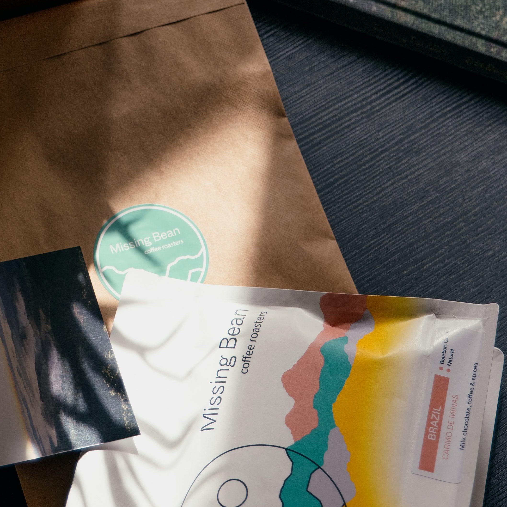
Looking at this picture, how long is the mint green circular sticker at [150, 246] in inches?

around 2.7 in

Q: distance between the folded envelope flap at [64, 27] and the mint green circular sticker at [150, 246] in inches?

~6.0 in

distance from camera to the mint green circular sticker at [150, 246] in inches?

I'd say 24.1 in.

